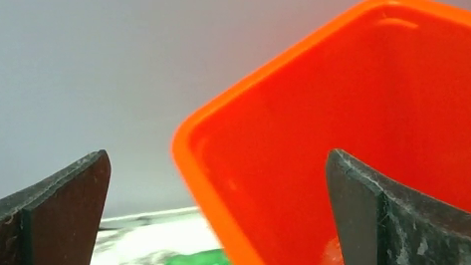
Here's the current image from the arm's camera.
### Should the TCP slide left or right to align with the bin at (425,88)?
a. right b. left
a. right

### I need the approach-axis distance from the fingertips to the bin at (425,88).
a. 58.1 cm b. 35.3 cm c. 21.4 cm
c. 21.4 cm

